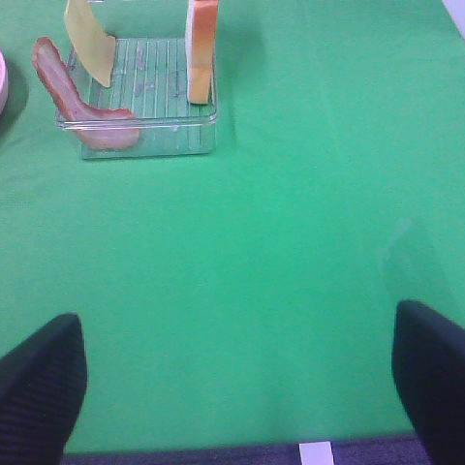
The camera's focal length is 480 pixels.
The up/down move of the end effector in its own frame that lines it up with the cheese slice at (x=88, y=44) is six centimetres up.
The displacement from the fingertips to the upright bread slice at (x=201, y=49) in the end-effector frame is two centimetres to the left, six centimetres up and thirty-four centimetres forward.
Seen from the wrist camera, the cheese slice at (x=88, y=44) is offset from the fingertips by thirteen centimetres to the left.
